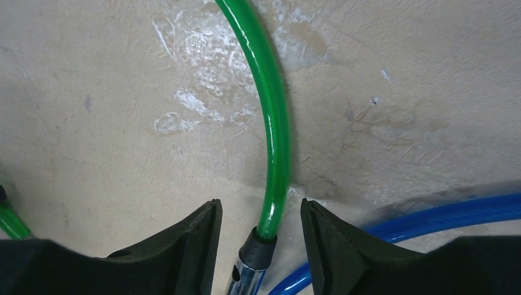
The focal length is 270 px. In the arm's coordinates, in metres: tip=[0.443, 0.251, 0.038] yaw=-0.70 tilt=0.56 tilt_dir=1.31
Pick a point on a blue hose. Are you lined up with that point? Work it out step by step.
Blue hose: pixel (494, 209)
Going straight down, the gripper lands at: (264, 193)
Gap right in the picture ~ 0.115 m
Gap up in the picture ~ 0.003 m
Picture right, in the arm's axes = (cos(yaw), sin(yaw)) = (cos(-0.70), sin(-0.70)) = (0.765, -0.644)
Picture up, in the arm's axes = (-sin(yaw), cos(yaw)) = (0.644, 0.765)
Move = gap right * picture right + gap up * picture up = 0.115 * (0.765, -0.644) + 0.003 * (0.644, 0.765) = (0.090, -0.072) m
New position = tip + move = (0.443, 0.251) + (0.090, -0.072) = (0.533, 0.179) m
Length of the move = sqrt(0.090**2 + (-0.072)**2) = 0.115 m
Lined up (within 0.02 m)? 0.115 >= 0.02, so no
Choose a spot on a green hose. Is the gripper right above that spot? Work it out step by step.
Green hose: pixel (261, 58)
Going straight down, the gripper lands at: (264, 193)
Gap right in the picture ~ -0.003 m
Gap up in the picture ~ 0.073 m
Picture right, in the arm's axes = (cos(yaw), sin(yaw)) = (cos(-0.70), sin(-0.70)) = (0.765, -0.644)
Picture up, in the arm's axes = (-sin(yaw), cos(yaw)) = (0.644, 0.765)
Move = gap right * picture right + gap up * picture up = -0.003 * (0.765, -0.644) + 0.073 * (0.644, 0.765) = (0.045, 0.058) m
New position = tip + move = (0.443, 0.251) + (0.045, 0.058) = (0.488, 0.309) m
Length of the move = sqrt(0.045**2 + 0.058**2) = 0.073 m
Lined up (within 0.02 m)? 0.073 >= 0.02, so no
